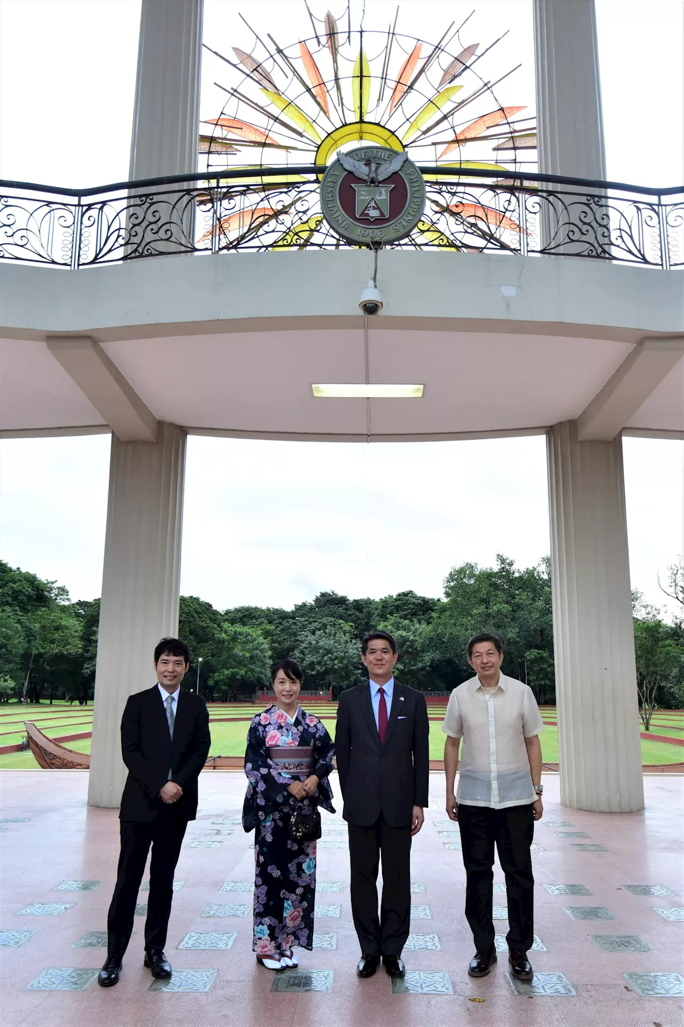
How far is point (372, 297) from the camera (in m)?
5.156
